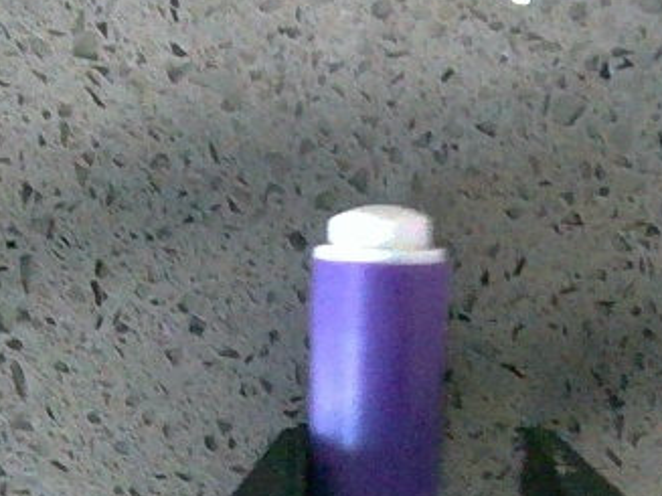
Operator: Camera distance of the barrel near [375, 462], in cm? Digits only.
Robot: 8.9
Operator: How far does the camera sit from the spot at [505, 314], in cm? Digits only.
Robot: 10.1
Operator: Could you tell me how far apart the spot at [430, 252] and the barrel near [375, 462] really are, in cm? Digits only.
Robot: 2.4
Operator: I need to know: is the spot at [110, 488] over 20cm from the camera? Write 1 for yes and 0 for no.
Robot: 0
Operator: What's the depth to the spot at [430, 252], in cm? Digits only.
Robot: 9.2
